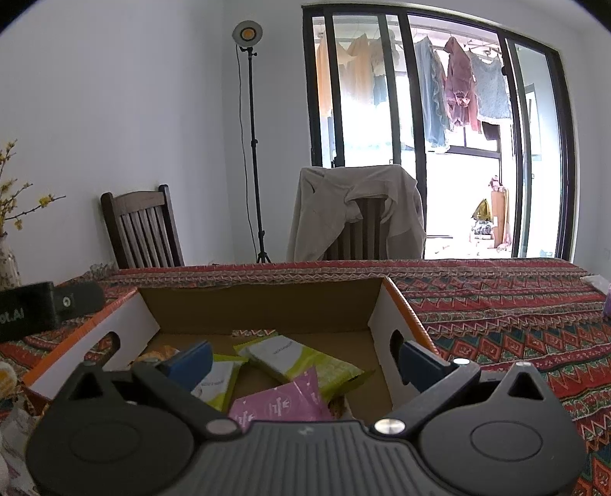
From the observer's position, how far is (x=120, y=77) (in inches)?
30.19

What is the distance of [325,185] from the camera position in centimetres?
113.3

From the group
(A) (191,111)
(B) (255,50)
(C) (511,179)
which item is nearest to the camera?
(A) (191,111)

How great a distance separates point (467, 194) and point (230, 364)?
3774 mm

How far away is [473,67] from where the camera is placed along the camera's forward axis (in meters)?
2.11

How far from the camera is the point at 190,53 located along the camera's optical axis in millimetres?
1252

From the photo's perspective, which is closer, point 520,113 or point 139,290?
point 139,290

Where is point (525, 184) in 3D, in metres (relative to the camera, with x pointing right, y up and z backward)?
(1.752, 0.562, -1.754)

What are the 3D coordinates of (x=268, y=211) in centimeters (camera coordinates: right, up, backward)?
(-24.2, 24.0, -188.4)

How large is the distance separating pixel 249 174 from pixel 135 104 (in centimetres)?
93.3

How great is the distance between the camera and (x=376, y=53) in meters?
1.91

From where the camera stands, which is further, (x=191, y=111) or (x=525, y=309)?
(x=191, y=111)

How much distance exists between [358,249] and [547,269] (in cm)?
75.4

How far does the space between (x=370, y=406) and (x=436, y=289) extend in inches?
11.58

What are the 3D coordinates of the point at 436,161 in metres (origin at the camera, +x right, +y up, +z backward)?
(1.568, 1.080, -3.101)

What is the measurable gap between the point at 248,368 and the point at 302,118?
1.83 meters

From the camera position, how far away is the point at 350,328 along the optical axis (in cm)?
33.7

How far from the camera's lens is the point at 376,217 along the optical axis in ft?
3.66

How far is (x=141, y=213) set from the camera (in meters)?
0.94

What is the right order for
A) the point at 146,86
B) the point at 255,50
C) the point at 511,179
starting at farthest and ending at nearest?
the point at 511,179 → the point at 255,50 → the point at 146,86

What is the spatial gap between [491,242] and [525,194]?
1637 millimetres

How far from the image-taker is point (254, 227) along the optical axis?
1891 millimetres

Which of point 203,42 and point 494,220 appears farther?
point 494,220
